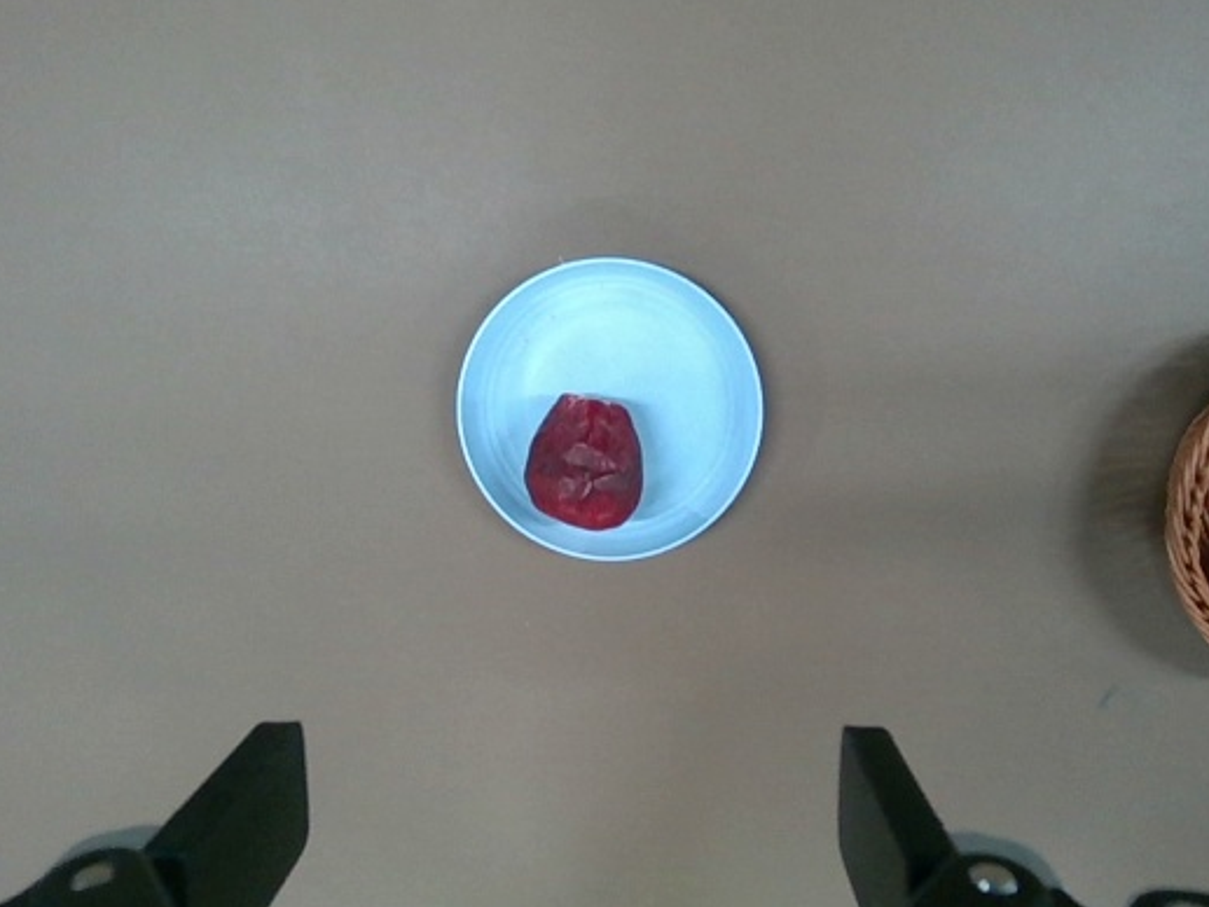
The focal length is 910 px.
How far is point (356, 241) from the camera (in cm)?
60.1
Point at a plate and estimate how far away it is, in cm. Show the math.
Position in the image: (613, 328)
Edges: (457, 409), (763, 409)
Apparent size = 763 − 457 = 306 px
True size ≈ 20.0 cm
Depth = focal length × true size / apparent size = 910 × 20.0 / 306 = 59.5 cm
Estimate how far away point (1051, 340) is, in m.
0.597
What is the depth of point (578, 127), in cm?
58.3
